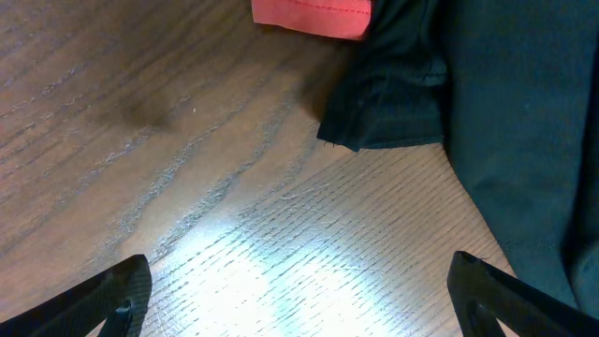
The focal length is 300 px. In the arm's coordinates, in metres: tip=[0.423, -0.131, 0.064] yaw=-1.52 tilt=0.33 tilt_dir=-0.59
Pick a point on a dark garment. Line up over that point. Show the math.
Dark garment: pixel (518, 43)
Spot straight below the gripper: (270, 207)
Error right in the image ≈ 0.115 m
Error up in the image ≈ 0.085 m
Image right, in the arm's axes = (cos(yaw), sin(yaw)) = (cos(-1.52), sin(-1.52)) = (0.051, -0.999)
Image up, in the arm's axes = (-sin(yaw), cos(yaw)) = (0.999, 0.051)
Move = error right × image right + error up × image up = 0.115 × (0.051, -0.999) + 0.085 × (0.999, 0.051) = (0.091, -0.111) m
Target = tip + move = (0.423, -0.131) + (0.091, -0.111) = (0.514, -0.242) m
Distance to move = √(0.091² + (-0.111)²) = 0.144 m
Lined up before moving (within 0.02 m)? 0.144 ≥ 0.02, so no
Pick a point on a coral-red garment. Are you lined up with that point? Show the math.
Coral-red garment: pixel (329, 18)
Spot straight below the gripper: (270, 207)
Error right in the image ≈ 0.026 m
Error up in the image ≈ 0.096 m
Image right, in the arm's axes = (cos(yaw), sin(yaw)) = (cos(-1.52), sin(-1.52)) = (0.051, -0.999)
Image up, in the arm's axes = (-sin(yaw), cos(yaw)) = (0.999, 0.051)
Move = error right × image right + error up × image up = 0.026 × (0.051, -0.999) + 0.096 × (0.999, 0.051) = (0.097, -0.021) m
Target = tip + move = (0.423, -0.131) + (0.097, -0.021) = (0.520, -0.152) m
Distance to move = √(0.097² + (-0.021)²) = 0.099 m
Lined up (within 0.02 m)? 0.099 ≥ 0.02, so no
